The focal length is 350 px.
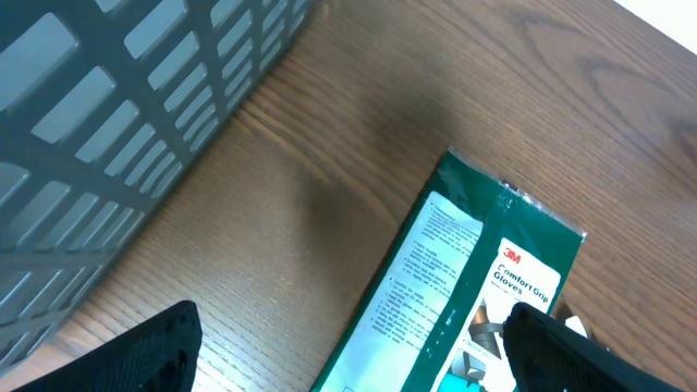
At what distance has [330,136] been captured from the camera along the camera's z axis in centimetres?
29.3

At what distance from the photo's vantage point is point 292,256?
0.27m

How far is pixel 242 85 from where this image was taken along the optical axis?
8.92 inches

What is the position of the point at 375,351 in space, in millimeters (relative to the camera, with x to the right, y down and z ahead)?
(17, 109, 248)

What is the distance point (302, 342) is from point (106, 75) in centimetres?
20.9

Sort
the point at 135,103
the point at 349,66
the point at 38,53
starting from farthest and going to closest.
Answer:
the point at 349,66 > the point at 135,103 > the point at 38,53

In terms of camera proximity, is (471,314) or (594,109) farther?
(594,109)

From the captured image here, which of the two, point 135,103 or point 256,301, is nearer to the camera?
point 135,103

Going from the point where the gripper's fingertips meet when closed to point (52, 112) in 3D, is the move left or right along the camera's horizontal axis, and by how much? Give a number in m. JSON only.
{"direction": "left", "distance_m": 0.083}

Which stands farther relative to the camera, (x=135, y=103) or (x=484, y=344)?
(x=484, y=344)

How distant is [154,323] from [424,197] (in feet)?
0.78

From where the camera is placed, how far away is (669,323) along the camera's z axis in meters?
0.31

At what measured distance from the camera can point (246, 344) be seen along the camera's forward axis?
24.9 cm

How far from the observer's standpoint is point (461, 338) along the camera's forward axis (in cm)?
26.0

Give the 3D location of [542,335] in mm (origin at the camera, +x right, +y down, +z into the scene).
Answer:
(42, 31, 77)

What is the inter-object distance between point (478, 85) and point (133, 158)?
29.1cm

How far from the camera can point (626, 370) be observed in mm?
60

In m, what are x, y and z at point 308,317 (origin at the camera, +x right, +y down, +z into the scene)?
(-0.031, 0.089, 0.260)

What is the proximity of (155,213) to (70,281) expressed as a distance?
0.285 ft

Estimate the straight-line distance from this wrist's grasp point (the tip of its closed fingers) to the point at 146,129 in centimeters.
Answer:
11.8

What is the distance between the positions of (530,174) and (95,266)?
334 millimetres

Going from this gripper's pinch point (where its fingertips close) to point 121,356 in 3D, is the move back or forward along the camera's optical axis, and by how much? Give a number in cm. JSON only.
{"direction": "back", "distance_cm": 3.1}

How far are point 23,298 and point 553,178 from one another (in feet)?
1.22

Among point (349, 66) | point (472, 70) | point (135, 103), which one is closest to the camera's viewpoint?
point (135, 103)

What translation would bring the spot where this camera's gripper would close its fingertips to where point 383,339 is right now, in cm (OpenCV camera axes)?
(2.5, 6.8, 15.6)

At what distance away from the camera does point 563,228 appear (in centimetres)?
30.4

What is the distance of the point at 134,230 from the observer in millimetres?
214
